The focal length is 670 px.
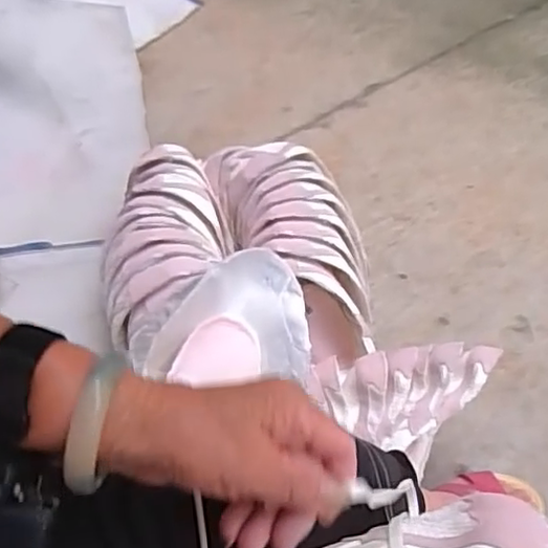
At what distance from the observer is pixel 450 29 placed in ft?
4.435

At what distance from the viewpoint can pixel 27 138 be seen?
121.0 cm

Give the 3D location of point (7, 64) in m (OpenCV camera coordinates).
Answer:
(-0.463, -0.364, 1.259)

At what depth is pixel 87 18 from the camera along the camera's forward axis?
132.5cm

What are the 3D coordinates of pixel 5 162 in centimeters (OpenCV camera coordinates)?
(-45.5, -18.6, 121.2)

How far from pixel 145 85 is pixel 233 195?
0.479m

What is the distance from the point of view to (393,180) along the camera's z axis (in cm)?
109.3

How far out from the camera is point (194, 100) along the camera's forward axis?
1.239m

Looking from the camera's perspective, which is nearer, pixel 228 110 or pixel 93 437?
pixel 93 437

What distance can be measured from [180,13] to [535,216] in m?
0.818

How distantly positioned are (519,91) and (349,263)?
2.061 feet

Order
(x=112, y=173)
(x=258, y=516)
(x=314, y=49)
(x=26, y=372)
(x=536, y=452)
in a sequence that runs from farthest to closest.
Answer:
(x=314, y=49)
(x=112, y=173)
(x=536, y=452)
(x=258, y=516)
(x=26, y=372)

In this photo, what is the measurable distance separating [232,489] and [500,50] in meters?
1.256

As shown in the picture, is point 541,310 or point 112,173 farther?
point 112,173

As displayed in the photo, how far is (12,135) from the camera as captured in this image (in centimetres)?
122.0

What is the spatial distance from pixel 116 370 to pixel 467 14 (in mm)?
1307

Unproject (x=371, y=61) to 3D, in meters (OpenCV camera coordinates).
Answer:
(0.190, -0.405, 1.302)

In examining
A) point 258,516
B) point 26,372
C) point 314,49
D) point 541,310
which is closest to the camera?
point 26,372

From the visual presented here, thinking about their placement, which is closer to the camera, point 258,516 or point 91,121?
point 258,516

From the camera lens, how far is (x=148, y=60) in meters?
1.337

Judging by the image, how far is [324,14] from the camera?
4.603 ft

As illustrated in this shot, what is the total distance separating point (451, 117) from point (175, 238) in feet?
2.000

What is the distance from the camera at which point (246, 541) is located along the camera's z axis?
0.322 m
